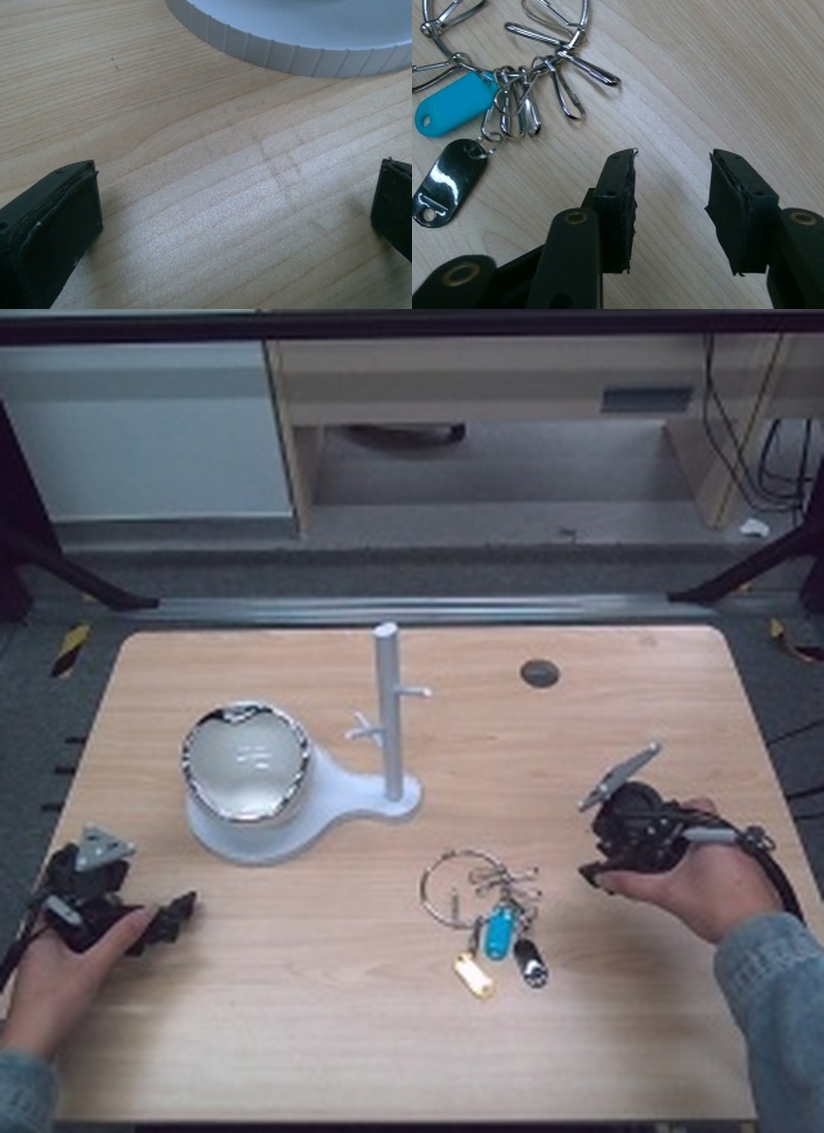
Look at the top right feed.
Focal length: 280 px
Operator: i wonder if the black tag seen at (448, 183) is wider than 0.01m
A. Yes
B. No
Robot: A
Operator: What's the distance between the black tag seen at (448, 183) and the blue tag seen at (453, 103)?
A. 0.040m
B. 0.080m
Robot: A
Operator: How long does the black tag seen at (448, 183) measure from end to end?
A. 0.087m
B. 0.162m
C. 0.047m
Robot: C
